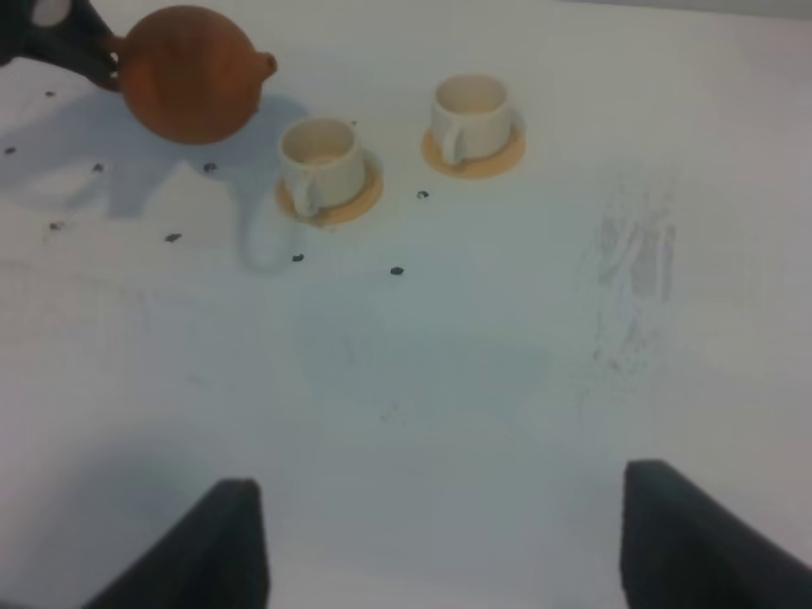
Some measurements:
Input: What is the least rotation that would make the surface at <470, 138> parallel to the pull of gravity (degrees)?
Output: 3
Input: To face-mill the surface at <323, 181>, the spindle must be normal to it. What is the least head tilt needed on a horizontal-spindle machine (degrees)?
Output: 2
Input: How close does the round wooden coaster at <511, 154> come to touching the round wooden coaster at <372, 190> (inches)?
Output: 1.4
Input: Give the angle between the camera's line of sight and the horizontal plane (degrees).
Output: 48
